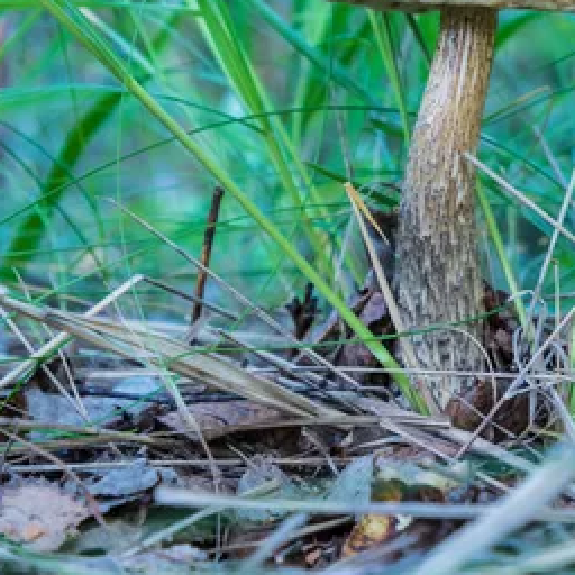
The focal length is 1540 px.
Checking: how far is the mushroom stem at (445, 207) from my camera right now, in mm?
390 mm.
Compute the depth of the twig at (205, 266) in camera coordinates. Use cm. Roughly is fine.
39 cm.
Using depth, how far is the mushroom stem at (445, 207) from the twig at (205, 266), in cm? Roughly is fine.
6 cm.
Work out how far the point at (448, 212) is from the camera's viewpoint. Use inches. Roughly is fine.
15 in.
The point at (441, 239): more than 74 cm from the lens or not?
No.
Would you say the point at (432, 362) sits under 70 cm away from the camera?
Yes.
